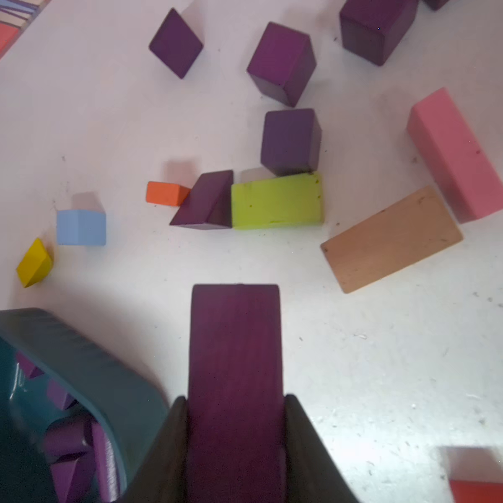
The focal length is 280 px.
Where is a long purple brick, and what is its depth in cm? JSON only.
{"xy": [235, 348], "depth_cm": 9.7}
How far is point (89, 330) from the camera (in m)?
0.290
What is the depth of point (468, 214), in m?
0.139
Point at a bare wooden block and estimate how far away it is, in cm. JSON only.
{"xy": [390, 239], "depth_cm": 14.8}
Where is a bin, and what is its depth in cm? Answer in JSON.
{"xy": [72, 343], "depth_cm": 25.8}
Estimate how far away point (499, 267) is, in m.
0.151
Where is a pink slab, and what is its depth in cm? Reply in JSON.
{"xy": [458, 152], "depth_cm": 13.5}
